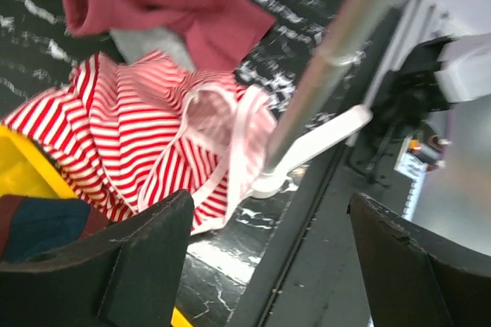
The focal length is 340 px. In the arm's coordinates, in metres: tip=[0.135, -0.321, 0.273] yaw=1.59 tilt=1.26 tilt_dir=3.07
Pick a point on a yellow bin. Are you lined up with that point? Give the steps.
Yellow bin: pixel (28, 175)
Spot straight below the gripper: (214, 257)
Gap right in the image: about -0.211 m
Gap up in the image: about 0.078 m
Image right, in the arm's axes = (cos(yaw), sin(yaw)) = (cos(1.59), sin(1.59)) = (-0.019, 1.000)
Image up, in the arm's axes = (-sin(yaw), cos(yaw)) = (-1.000, -0.019)
Move = gap right * image right + gap up * image up = -0.211 * (-0.019, 1.000) + 0.078 * (-1.000, -0.019) = (-0.074, -0.212) m
New position = tip + move = (0.135, -0.321) + (-0.074, -0.212) = (0.061, -0.533) m
Length of the move = sqrt((-0.074)^2 + (-0.212)^2) = 0.225 m
Lined up (within 0.02 m)? 0.225 >= 0.02, so no
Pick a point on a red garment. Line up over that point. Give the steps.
Red garment: pixel (148, 128)
Spot straight below the gripper: (214, 257)
Gap right in the image: about -0.082 m
Gap up in the image: about 0.110 m
Image right, in the arm's axes = (cos(yaw), sin(yaw)) = (cos(1.59), sin(1.59)) = (-0.019, 1.000)
Image up, in the arm's axes = (-sin(yaw), cos(yaw)) = (-1.000, -0.019)
Move = gap right * image right + gap up * image up = -0.082 * (-0.019, 1.000) + 0.110 * (-1.000, -0.019) = (-0.108, -0.084) m
New position = tip + move = (0.135, -0.321) + (-0.108, -0.084) = (0.027, -0.405) m
Length of the move = sqrt((-0.108)^2 + (-0.084)^2) = 0.137 m
Lined up before the move (within 0.02 m)? 0.137 >= 0.02, so no
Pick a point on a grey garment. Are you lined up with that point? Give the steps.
Grey garment: pixel (135, 44)
Spot straight below the gripper: (214, 257)
Gap right in the image: about -0.126 m
Gap up in the image: about 0.259 m
Image right, in the arm's axes = (cos(yaw), sin(yaw)) = (cos(1.59), sin(1.59)) = (-0.019, 1.000)
Image up, in the arm's axes = (-sin(yaw), cos(yaw)) = (-1.000, -0.019)
Move = gap right * image right + gap up * image up = -0.126 * (-0.019, 1.000) + 0.259 * (-1.000, -0.019) = (-0.257, -0.131) m
New position = tip + move = (0.135, -0.321) + (-0.257, -0.131) = (-0.122, -0.452) m
Length of the move = sqrt((-0.257)^2 + (-0.131)^2) = 0.288 m
Lined up (within 0.02 m)? 0.288 >= 0.02, so no
